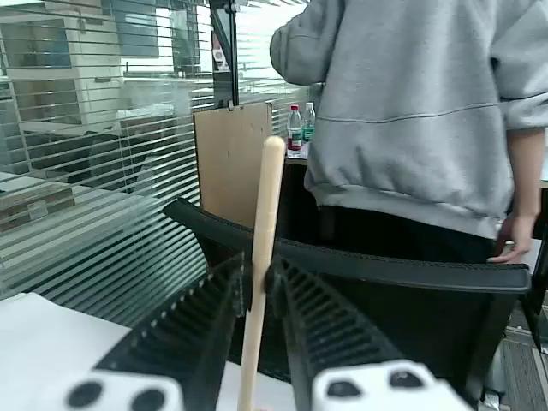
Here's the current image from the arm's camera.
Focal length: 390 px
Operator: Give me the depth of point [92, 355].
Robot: 52.6 cm
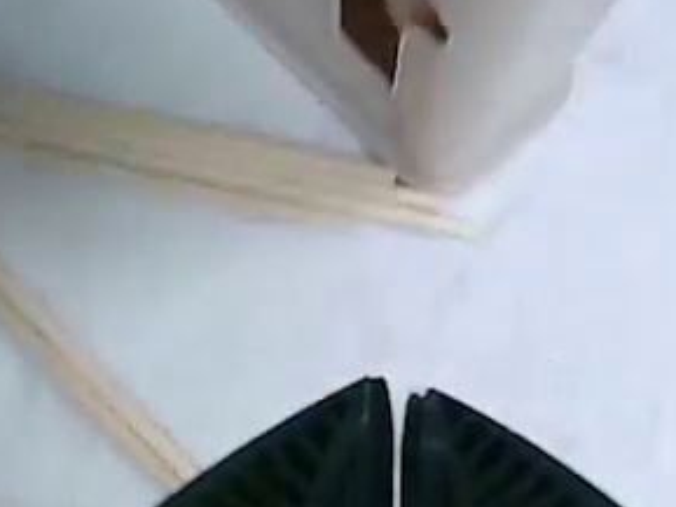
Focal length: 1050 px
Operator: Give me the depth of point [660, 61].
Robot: 34.4 cm
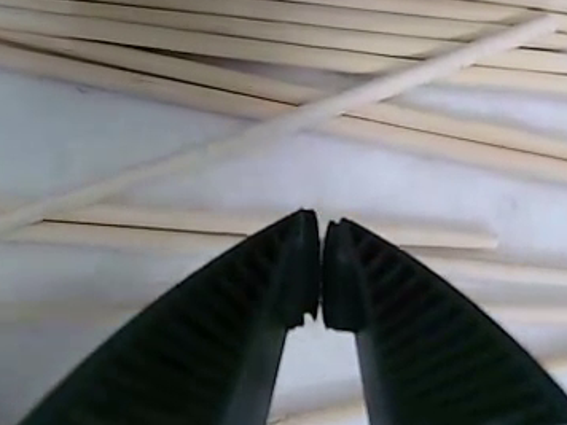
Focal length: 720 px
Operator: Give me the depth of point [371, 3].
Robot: 18.3 cm
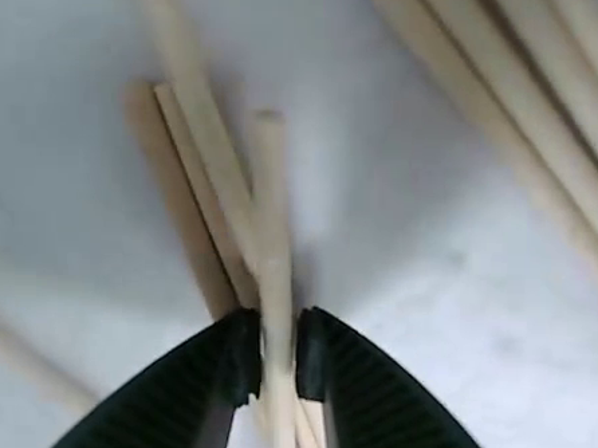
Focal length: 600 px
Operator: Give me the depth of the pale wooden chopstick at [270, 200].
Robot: 10.5 cm
